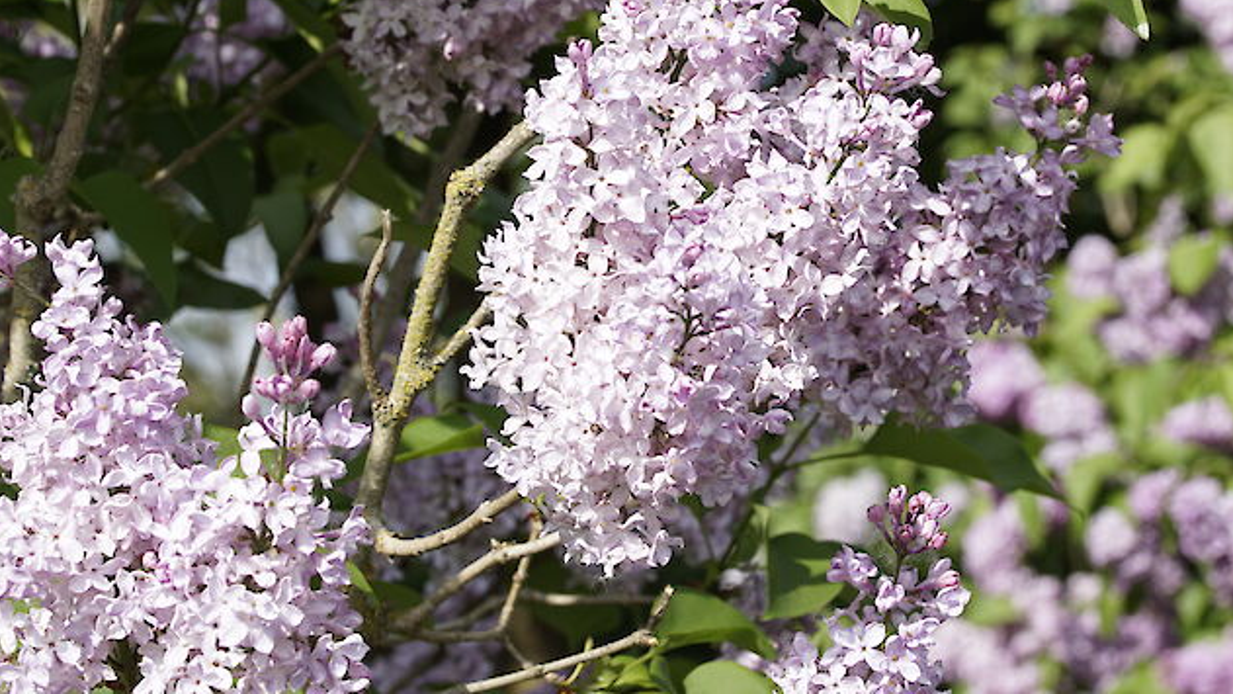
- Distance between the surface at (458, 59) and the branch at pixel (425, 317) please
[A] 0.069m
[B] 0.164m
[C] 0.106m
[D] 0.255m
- [C] 0.106m
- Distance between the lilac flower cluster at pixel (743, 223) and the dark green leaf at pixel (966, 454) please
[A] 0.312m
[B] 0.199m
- [B] 0.199m
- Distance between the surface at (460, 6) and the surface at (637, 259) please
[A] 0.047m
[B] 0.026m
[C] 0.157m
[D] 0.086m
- [C] 0.157m
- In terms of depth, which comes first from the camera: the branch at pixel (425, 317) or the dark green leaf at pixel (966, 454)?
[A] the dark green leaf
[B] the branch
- [B] the branch
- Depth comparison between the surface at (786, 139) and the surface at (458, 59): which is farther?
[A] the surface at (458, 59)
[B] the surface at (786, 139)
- [A] the surface at (458, 59)
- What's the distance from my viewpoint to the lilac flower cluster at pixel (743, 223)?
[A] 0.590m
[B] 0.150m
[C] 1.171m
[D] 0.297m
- [A] 0.590m
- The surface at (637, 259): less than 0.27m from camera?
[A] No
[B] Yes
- [A] No
